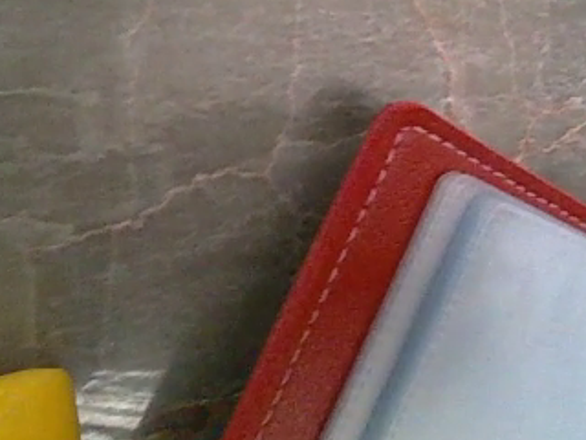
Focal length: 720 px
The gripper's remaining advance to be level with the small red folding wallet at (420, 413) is 3.5 centimeters.
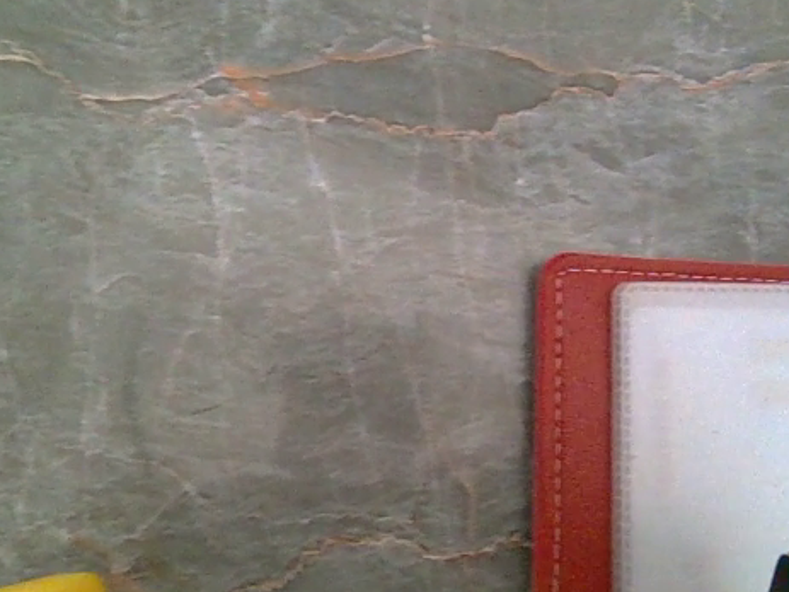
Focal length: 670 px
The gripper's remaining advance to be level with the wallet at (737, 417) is 4.0 centimeters.
